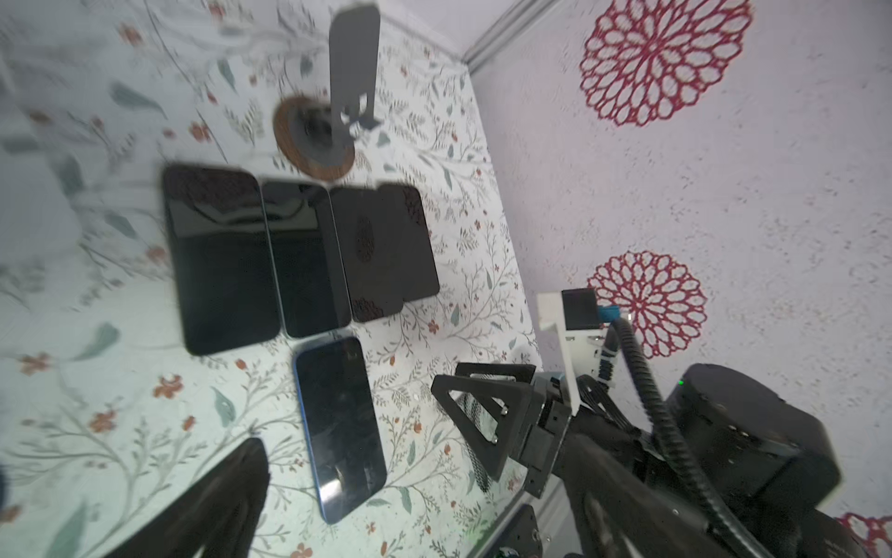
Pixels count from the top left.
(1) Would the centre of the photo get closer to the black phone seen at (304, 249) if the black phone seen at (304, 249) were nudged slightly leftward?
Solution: no
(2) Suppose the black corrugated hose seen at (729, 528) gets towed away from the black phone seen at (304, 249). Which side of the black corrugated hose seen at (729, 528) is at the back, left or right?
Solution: left
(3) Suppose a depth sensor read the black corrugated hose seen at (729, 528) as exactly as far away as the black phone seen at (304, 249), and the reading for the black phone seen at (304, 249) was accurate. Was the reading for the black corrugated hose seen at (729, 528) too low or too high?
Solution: too high
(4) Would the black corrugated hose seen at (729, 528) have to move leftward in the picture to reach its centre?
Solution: yes
